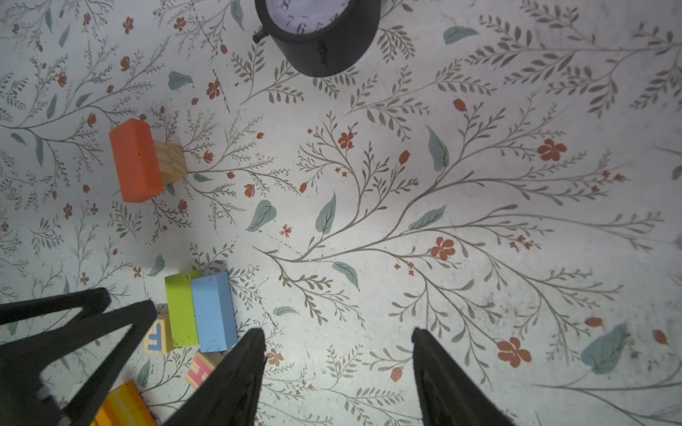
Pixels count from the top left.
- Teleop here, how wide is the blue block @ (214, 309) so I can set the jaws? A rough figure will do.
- 3 centimetres
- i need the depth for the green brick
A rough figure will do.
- 22 centimetres
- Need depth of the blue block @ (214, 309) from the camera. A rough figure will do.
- 21 centimetres
